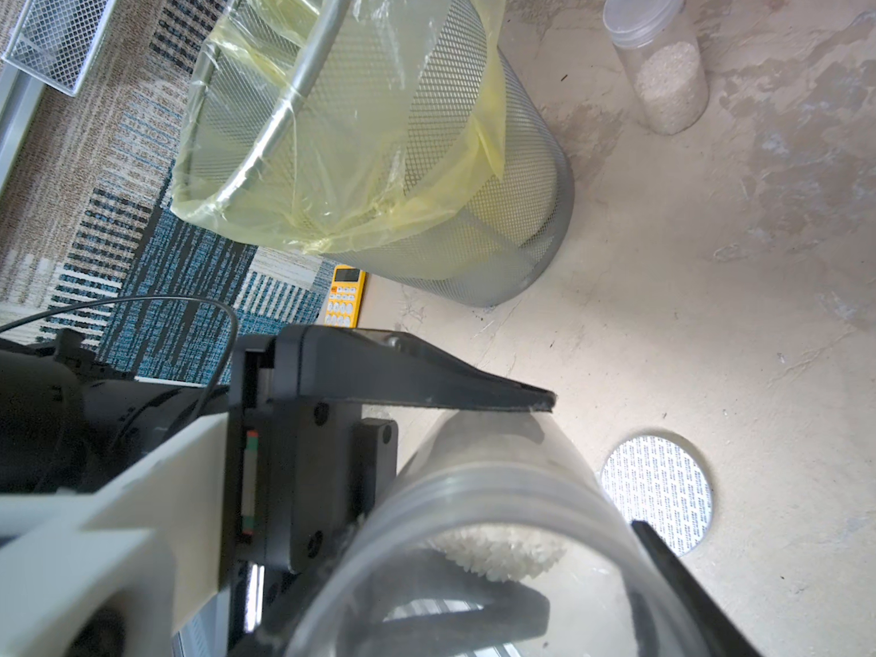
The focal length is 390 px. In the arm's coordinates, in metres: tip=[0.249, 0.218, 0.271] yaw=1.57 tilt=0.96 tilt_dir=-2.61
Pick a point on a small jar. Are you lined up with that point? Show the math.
Small jar: at (647, 23)
Going straight down, the gripper lands at: (696, 497)
Error right in the image ≈ 0.032 m (as if seen from straight overhead; perspective puts the point's pixel left of the landing spot)
Error up in the image ≈ 0.298 m
Image right, in the arm's axes = (cos(yaw), sin(yaw)) = (cos(1.57), sin(1.57)) = (0.001, 1.000)
Image up, in the arm's axes = (-sin(yaw), cos(yaw)) = (-1.000, 0.001)
Move = error right × image right + error up × image up = 0.032 × (0.001, 1.000) + 0.298 × (-1.000, 0.001) = (-0.298, 0.032) m
Target = tip + move = (0.249, 0.218) + (-0.298, 0.032) = (-0.049, 0.250) m
Length of the move = √((-0.298)² + 0.032²) = 0.300 m
Lined up (within 0.02 m)? 0.300 ≥ 0.02, so no
